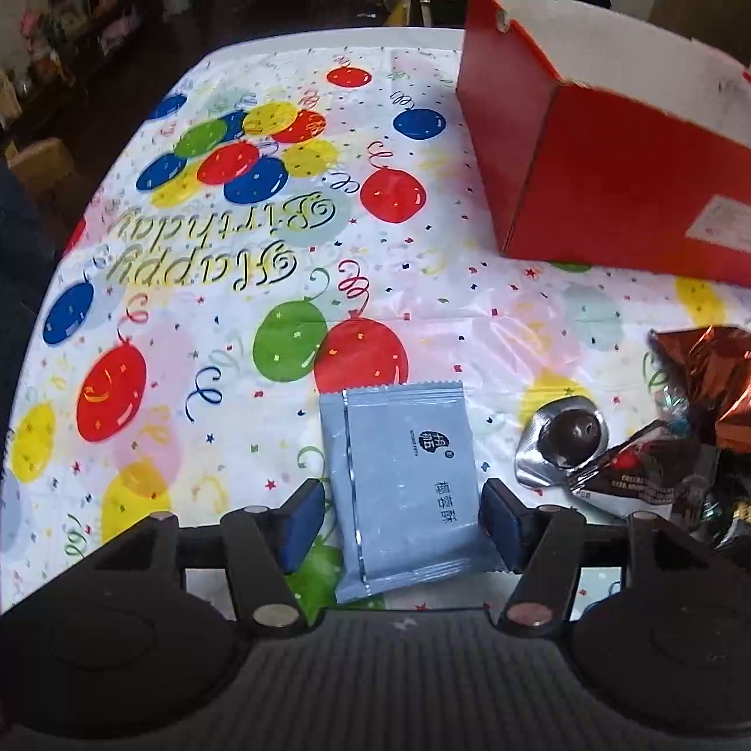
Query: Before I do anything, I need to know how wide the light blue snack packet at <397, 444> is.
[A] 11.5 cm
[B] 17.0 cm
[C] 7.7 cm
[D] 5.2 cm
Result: D
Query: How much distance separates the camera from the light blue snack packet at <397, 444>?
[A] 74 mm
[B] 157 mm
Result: B
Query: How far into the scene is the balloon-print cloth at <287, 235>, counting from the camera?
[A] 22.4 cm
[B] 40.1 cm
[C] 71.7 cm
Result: A
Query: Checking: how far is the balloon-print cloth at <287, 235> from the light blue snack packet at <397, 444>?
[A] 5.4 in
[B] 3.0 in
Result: A
